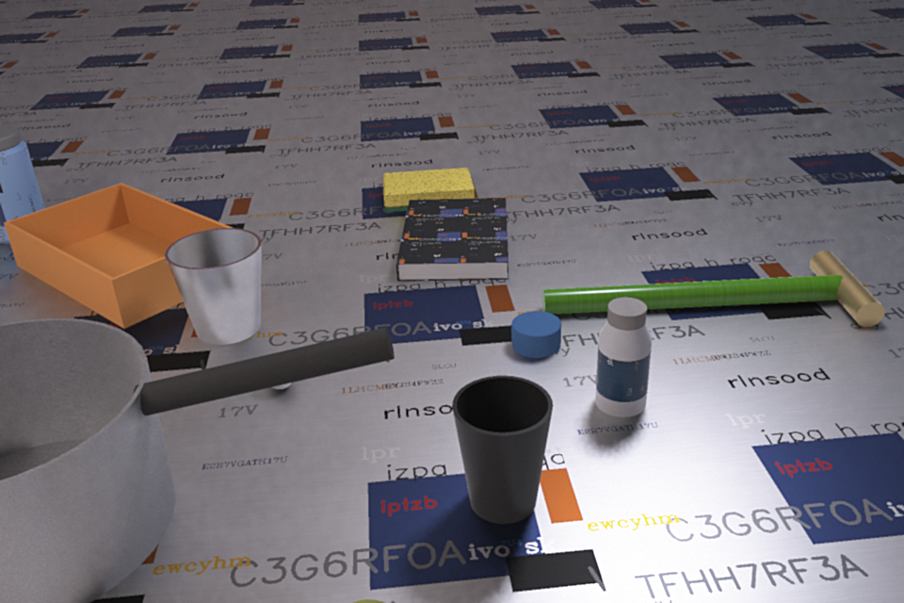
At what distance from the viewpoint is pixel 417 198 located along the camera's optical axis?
3.572 ft

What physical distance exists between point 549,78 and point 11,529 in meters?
1.310

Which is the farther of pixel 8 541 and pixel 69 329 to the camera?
pixel 69 329

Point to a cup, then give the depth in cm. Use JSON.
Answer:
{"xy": [503, 456], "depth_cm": 56.8}

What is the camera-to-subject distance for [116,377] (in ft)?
2.173

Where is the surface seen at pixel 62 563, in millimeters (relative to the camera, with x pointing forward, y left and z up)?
(536, 242, -163)

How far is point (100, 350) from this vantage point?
25.81 inches

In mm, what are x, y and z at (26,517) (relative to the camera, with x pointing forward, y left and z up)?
(508, 250, -127)

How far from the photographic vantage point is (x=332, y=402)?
74.2cm

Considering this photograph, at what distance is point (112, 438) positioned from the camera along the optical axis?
0.538 meters

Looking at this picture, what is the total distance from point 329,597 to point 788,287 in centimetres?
54.1

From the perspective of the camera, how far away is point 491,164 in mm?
1230

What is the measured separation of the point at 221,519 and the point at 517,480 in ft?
0.712

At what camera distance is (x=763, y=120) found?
1356 millimetres

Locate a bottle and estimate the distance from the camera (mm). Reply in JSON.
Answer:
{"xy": [623, 359], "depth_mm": 682}

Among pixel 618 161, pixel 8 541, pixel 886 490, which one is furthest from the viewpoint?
pixel 618 161

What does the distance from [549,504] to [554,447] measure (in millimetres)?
65

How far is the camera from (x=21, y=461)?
682mm

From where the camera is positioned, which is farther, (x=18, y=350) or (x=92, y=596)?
(x=18, y=350)
